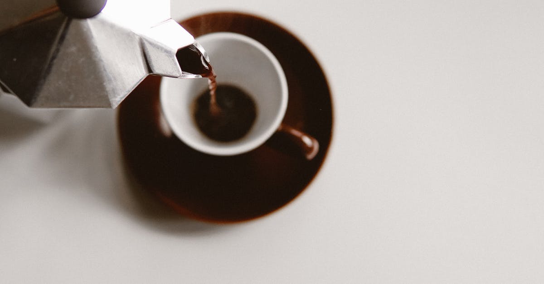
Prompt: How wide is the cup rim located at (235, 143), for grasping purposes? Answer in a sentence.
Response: It measures about 6.4cm.

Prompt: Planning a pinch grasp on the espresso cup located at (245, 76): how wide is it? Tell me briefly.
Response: About 6.4cm, judging by the image.

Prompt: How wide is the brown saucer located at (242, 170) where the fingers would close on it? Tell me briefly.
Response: 11.7cm wide.

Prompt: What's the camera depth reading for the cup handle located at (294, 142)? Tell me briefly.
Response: Approximately 36.1cm.

